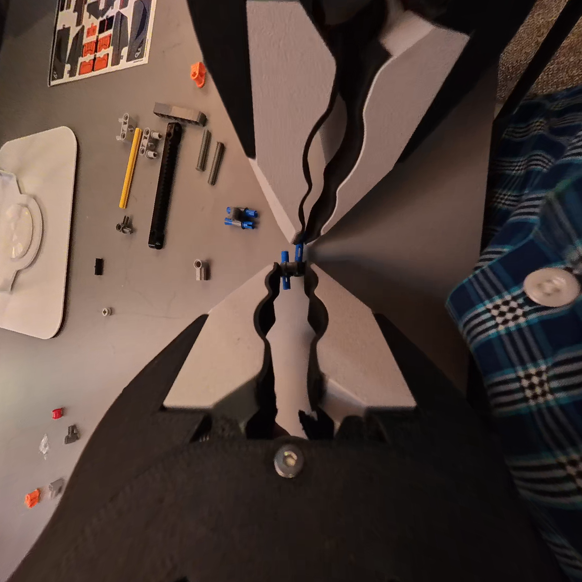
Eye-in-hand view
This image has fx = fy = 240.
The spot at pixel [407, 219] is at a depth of 5.4 inches.
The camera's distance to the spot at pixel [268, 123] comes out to 3.2 inches.
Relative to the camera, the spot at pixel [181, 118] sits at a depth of 7.6 inches.
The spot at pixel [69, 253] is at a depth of 10.0 inches.
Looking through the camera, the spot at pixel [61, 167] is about 10.1 inches away.
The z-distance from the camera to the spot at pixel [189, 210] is 7.8 inches.
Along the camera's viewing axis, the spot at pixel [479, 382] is 5.0 inches out.
